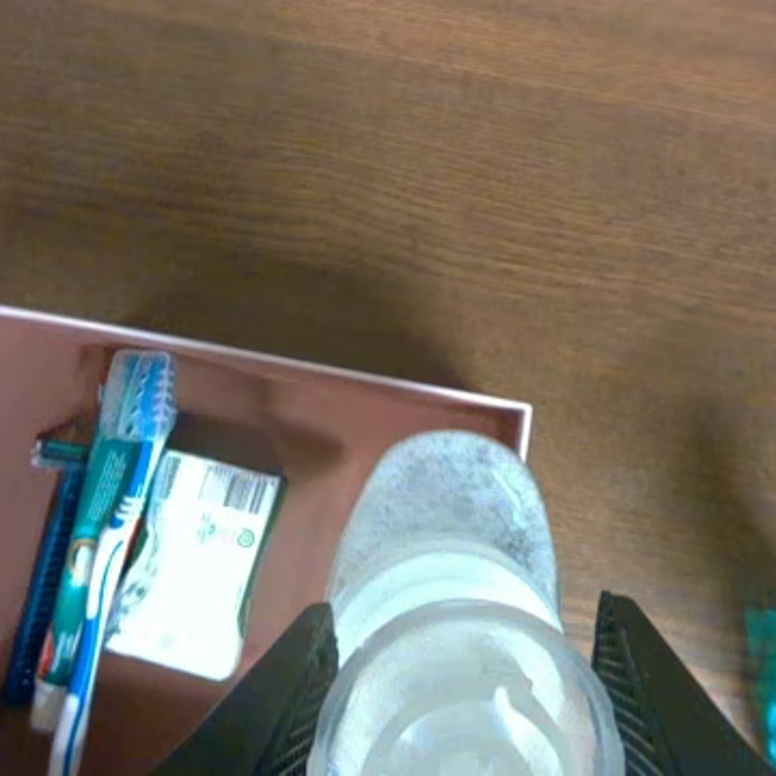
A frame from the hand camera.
> Sharing only one half of the picture, left or right, which half would mostly leave out the green-and-white barcoded packet at [177, 626]?
right
> To put the green-and-white barcoded packet at [177, 626] at the image centre by turning the camera, should the camera turn left or right?
left
